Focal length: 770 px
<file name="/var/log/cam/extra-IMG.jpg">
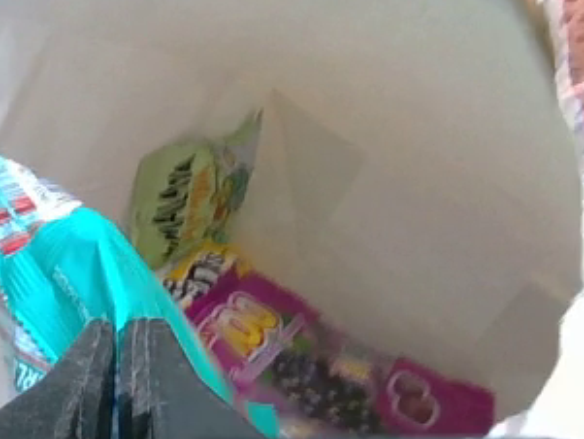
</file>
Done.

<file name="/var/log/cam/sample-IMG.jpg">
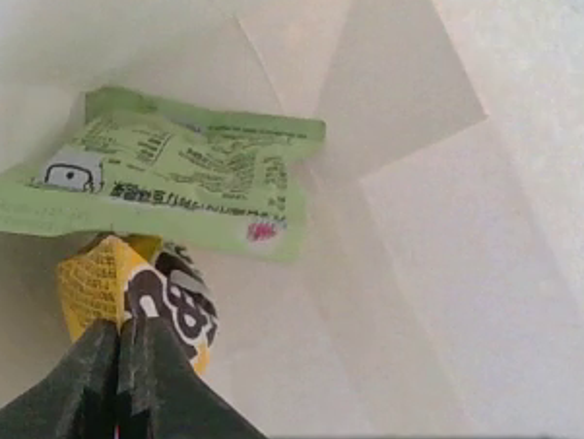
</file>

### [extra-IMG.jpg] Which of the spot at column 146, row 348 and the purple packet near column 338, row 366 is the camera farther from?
the purple packet near column 338, row 366

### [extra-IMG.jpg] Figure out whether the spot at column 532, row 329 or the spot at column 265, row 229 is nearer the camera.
the spot at column 532, row 329

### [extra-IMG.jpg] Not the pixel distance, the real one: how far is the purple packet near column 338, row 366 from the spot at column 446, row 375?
8.6 centimeters

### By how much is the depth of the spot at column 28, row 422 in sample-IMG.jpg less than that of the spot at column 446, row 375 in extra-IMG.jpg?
36.1 centimeters

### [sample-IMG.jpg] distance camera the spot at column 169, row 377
10.5 centimeters

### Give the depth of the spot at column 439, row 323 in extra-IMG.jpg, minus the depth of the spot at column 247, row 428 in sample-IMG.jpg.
35.8 centimeters

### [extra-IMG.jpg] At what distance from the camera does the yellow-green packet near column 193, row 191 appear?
41.5 centimeters

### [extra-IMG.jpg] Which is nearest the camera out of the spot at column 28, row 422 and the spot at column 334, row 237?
the spot at column 28, row 422

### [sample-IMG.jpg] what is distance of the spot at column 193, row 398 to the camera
9.7 centimeters

